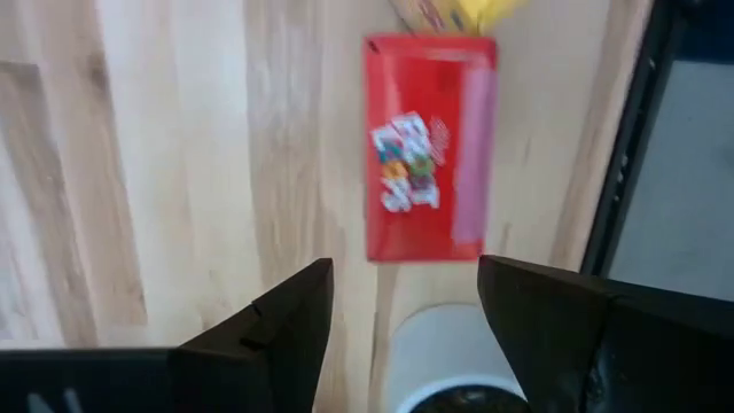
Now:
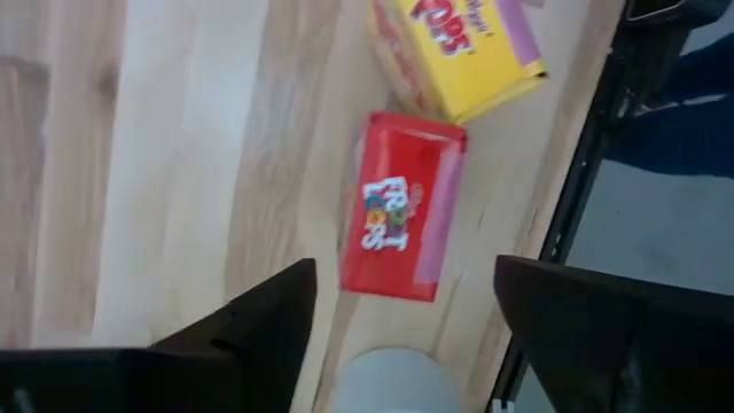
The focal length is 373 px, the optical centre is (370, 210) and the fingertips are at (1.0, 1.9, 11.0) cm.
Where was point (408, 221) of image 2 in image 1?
[436, 171]
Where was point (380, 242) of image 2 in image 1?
[406, 201]
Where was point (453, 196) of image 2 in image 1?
[488, 128]
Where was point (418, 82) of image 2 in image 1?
out of view
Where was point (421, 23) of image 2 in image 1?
out of view
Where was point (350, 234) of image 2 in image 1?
[369, 195]
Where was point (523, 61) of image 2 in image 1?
out of view
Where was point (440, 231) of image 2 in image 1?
[479, 174]
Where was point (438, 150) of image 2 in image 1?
[460, 72]
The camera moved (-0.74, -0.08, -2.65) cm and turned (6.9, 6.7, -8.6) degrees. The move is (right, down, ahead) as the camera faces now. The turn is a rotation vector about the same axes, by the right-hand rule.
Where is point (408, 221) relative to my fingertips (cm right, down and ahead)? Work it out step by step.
In image 1: (436, 171)
Lens distortion: small
Corrected for the turn = (436, 171) rotated by (-6.9, -6.7, 8.6) degrees = (393, 223)
Parallax in x = 393 − 408 = -15 px
Pixels from centre = 393 − 370 = 23 px
Depth = (focal length × move right − pixels from centre × move ahead) ÷ parallax = (373 × (-0.74) − 23 × (-2.65)) ÷ (-15) = (-276.02 − (-60.95)) ÷ (-15) = -215.07 ÷ (-15) = 14.3 cm
Right of the camera = (x − centre x) × depth ÷ focal length = (408 − 370) × 14.3 ÷ 373 = 1.5 cm
Down from the camera = (y − centre y) × depth ÷ focal length = (221 − 210) × 14.3 ÷ 373 = 0.4 cm
From the fingertips = (right, down, depth) − fingertips = (1.5, 0.4, 14.3) − (1.0, 1.9, 11.0) = (0.5, -1.5, 3.3) cm
Between the fingers? no
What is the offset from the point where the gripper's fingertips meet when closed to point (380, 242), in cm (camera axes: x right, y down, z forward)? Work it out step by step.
In image 1: (406, 201)
Lens distortion: small
Corrected for the turn = (406, 201) rotated by (-6.9, -6.7, 8.6) degrees = (360, 248)
Parallax in x = 360 − 380 = -20 px
Pixels from centre = 360 − 370 = -10 px
Depth = (focal length × move right − pixels from centre × move ahead) ÷ parallax = (373 × (-0.74) − (-10) × (-2.65)) ÷ (-20) = (-276.02 − 26.5) ÷ (-20) = -302.52 ÷ (-20) = 15.1 cm
Right of the camera = (x − centre x) × depth ÷ focal length = (380 − 370) × 15.1 ÷ 373 = 0.4 cm
Down from the camera = (y − centre y) × depth ÷ focal length = (242 − 210) × 15.1 ÷ 373 = 1.3 cm
From the fingertips = (right, down, depth) − fingertips = (0.4, 1.3, 15.1) − (1.0, 1.9, 11.0) = (-0.6, -0.6, 4.1) cm
Between the fingers? no
